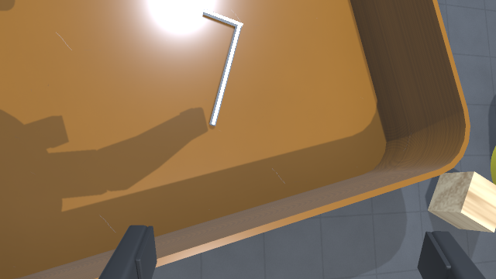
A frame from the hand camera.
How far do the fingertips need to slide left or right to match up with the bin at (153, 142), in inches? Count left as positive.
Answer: 3.1
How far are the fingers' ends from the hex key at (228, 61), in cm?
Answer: 19.0
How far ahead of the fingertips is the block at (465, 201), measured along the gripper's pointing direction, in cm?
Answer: 16.1
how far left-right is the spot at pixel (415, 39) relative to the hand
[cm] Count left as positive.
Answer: -9.7
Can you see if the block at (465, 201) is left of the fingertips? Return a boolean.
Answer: False
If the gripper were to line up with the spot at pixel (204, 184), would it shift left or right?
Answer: left
